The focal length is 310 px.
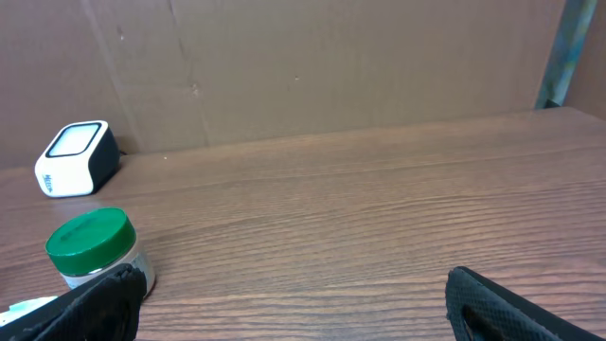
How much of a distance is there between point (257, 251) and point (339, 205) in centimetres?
12.6

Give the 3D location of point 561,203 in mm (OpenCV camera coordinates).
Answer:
(312, 41, 363)

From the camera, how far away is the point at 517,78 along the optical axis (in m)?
0.588

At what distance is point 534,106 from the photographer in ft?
2.025

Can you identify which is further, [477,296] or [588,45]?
[588,45]

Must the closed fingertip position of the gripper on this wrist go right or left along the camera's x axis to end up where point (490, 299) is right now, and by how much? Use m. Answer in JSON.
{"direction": "right", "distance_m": 0.047}

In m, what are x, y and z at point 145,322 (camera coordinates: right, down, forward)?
(-0.144, 0.143, 0.283)

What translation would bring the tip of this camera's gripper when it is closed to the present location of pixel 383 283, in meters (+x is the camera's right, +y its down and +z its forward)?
(0.079, 0.074, 0.197)

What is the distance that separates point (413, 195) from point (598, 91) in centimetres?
45.0

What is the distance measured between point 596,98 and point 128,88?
0.863m

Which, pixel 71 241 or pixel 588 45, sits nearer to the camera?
pixel 71 241

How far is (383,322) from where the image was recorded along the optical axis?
258mm

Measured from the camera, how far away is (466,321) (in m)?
0.085

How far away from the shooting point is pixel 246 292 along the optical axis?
30.1 cm

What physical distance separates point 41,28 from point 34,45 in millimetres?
35

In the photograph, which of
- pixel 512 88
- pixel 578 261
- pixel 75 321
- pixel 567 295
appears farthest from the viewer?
pixel 512 88

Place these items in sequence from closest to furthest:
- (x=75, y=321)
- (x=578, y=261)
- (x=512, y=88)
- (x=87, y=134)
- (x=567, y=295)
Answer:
1. (x=75, y=321)
2. (x=567, y=295)
3. (x=578, y=261)
4. (x=87, y=134)
5. (x=512, y=88)

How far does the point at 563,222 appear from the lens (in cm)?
33.6

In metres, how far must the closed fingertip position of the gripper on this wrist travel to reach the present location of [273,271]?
0.238

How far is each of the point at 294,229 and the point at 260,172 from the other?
0.523 ft

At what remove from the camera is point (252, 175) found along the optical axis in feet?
1.653

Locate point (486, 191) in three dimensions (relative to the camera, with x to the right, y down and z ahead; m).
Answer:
(0.243, 0.030, 0.399)

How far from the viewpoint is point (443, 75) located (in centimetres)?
58.0

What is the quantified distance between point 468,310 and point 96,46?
2.161 feet

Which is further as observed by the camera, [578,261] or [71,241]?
[578,261]

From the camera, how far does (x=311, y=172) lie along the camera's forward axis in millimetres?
489

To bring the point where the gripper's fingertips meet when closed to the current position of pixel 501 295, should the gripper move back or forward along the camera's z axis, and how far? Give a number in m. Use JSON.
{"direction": "back", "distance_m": 0.022}
